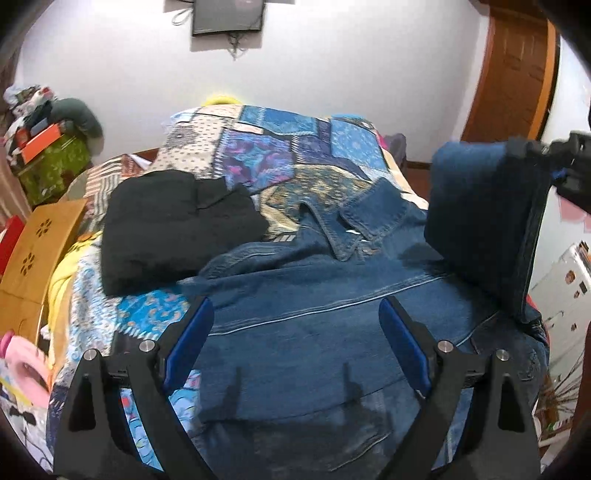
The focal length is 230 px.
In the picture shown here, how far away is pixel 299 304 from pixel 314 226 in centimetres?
11.5

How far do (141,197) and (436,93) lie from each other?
2096 mm

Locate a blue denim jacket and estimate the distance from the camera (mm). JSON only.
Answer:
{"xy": [317, 317], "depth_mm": 234}

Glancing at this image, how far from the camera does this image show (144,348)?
6.3cm

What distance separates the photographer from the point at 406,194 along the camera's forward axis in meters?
0.386

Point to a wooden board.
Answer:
(33, 254)

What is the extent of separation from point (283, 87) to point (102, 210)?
119.3cm

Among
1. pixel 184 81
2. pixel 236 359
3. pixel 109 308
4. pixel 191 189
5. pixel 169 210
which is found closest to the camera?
pixel 236 359

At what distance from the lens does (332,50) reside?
1.036m

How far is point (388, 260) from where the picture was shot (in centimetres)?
29.4

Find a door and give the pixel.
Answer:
[517, 70]

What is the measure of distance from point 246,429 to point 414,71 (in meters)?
1.994

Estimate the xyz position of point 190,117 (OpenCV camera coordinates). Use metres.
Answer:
(-0.298, -0.342, 0.529)

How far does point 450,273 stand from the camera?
0.236m

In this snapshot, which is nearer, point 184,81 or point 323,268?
point 323,268

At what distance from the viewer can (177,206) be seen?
0.347 meters

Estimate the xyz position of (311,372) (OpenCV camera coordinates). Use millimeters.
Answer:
(14, 125, 184)

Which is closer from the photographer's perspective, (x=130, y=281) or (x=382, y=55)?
(x=130, y=281)

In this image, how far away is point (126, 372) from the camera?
5.1 centimetres

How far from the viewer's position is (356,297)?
0.248 meters

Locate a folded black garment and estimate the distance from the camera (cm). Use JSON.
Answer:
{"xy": [173, 225], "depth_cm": 29.6}
